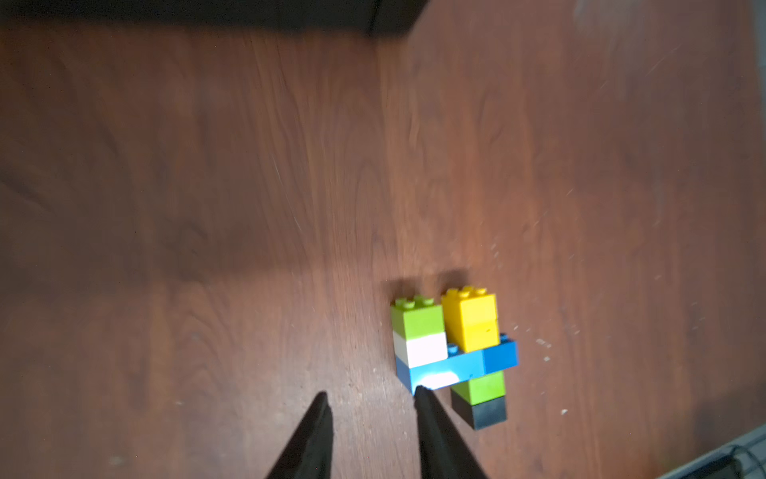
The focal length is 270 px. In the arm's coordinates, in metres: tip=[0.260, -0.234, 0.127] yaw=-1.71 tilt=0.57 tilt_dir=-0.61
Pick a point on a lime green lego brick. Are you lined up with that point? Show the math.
Lime green lego brick: pixel (480, 390)
Where the gripper would land: (335, 316)
Error right in the image ≈ 0.103 m
Error up in the image ≈ -0.050 m
Image right, in the arm's axes = (cos(yaw), sin(yaw)) = (cos(-1.71), sin(-1.71)) = (-0.139, -0.990)
Image up, in the arm's axes = (-sin(yaw), cos(yaw)) = (0.990, -0.139)
Move = error right × image right + error up × image up = 0.103 × (-0.139, -0.990) + (-0.050) × (0.990, -0.139) = (-0.064, -0.095) m
Target = tip + move = (0.260, -0.234) + (-0.064, -0.095) = (0.196, -0.329) m
Length of the move = √((-0.064)² + (-0.095)²) = 0.115 m
Lined up (within 0.02 m)? 0.115 ≥ 0.02, so no
